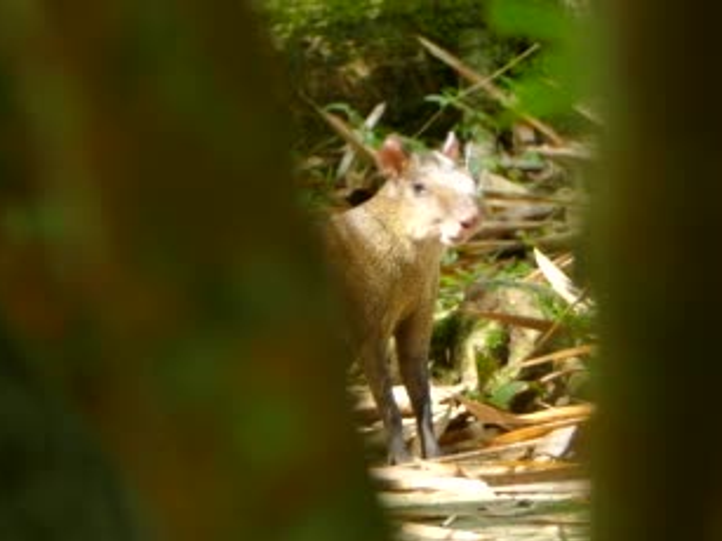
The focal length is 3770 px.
The agouti is less than 10 feet from camera, true? Answer: No
The surface at (680, 125) is less than 4 feet from camera, true? Answer: No
The surface at (405, 255) is less than 40 feet from camera, true? Answer: Yes
The surface at (295, 337) is less than 20 feet from camera, true? Answer: Yes
The surface at (694, 78) is less than 4 feet from camera, true? Answer: No
how far is the agouti at pixel (403, 274) from the surface at (680, 125) in real life
Give it in feet. Answer: The distance is about 9.5 feet.
What is the distance between the surface at (295, 337) and the surface at (694, 78), measured point to point in feet? Answer: Best guess: 0.9 feet.
